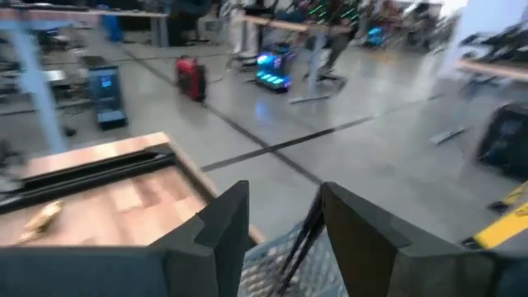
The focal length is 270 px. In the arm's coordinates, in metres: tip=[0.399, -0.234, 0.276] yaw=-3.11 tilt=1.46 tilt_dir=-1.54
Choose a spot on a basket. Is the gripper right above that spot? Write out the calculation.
Basket: pixel (268, 260)
Where the gripper would land: below the picture
Gap right in the picture ≈ 0.003 m
Gap up in the picture ≈ 0.114 m
Picture right, in the arm's axes = (cos(yaw), sin(yaw)) = (cos(-3.11), sin(-3.11)) = (-1.000, -0.032)
Picture up, in the arm's axes = (-sin(yaw), cos(yaw)) = (0.032, -1.000)
Move = gap right × picture right + gap up × picture up = 0.003 × (-1.000, -0.032) + 0.114 × (0.032, -1.000) = (0.001, -0.114) m
Target = tip + move = (0.399, -0.234) + (0.001, -0.114) = (0.400, -0.348) m
Length of the move = √(0.001² + (-0.114)²) = 0.114 m
Lined up (within 0.02 m)? 0.114 ≥ 0.02, so no
